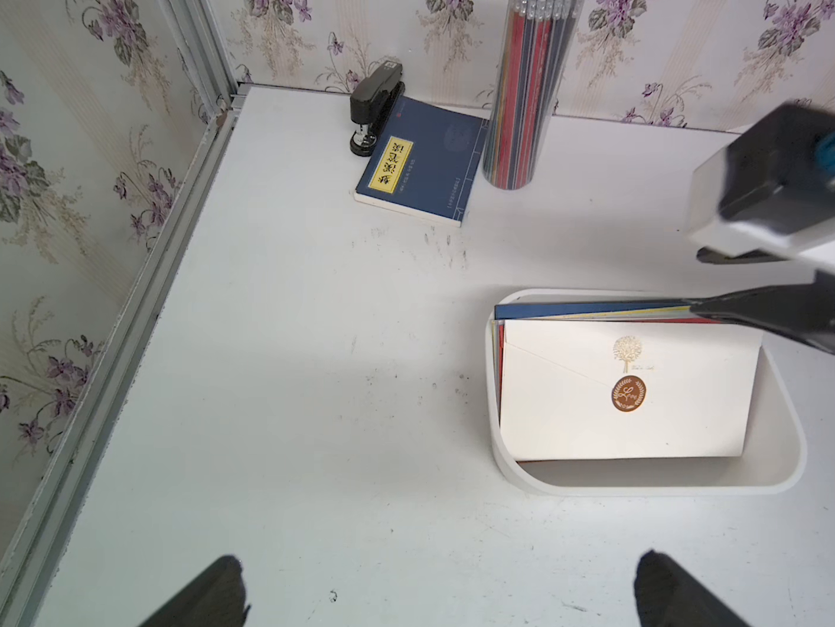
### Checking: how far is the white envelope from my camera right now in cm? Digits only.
32.0

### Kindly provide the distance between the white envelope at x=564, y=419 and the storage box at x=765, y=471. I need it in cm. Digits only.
17.3

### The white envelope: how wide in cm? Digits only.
10.8

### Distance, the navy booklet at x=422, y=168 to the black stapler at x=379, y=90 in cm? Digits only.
10.3

